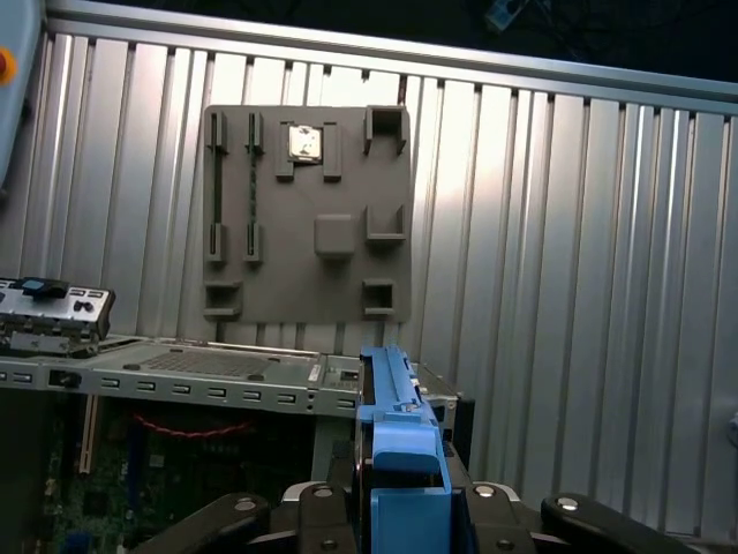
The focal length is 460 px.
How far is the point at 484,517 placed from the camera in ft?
0.328

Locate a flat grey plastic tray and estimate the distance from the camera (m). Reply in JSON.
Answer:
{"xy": [306, 212], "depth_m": 0.458}

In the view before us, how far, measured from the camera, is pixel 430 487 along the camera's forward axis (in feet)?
0.384

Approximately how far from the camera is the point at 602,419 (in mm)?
479

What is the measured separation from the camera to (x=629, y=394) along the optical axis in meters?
0.482

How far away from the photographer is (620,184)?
488 millimetres

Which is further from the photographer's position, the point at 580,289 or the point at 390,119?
the point at 580,289

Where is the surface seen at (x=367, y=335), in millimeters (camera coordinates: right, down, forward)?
(-2, 53, 465)

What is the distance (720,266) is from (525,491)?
1.062ft

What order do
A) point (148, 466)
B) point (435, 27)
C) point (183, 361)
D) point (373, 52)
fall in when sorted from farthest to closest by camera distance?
point (435, 27) → point (373, 52) → point (148, 466) → point (183, 361)

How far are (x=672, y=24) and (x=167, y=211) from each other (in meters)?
1.594

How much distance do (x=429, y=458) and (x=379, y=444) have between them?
0.013 metres

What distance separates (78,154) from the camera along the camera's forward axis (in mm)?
454

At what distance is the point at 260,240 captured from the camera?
0.444 meters

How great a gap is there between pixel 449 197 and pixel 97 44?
15.38 inches

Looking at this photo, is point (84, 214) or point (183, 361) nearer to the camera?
point (183, 361)

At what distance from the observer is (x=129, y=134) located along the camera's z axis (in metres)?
0.458

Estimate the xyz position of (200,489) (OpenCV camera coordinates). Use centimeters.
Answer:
(-16.1, 19.8, 43.2)
